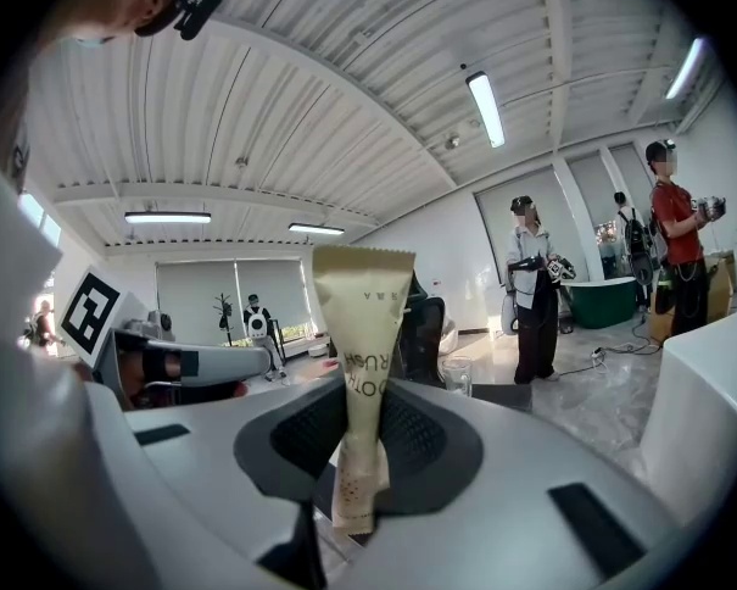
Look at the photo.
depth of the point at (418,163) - 2.3 metres.
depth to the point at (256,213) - 2.7 metres.
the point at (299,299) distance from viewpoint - 4.6 metres.
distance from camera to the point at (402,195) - 3.3 metres.
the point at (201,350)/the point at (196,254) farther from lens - The point at (196,254).
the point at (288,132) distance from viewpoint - 1.4 metres.
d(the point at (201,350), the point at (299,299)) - 4.7 metres.
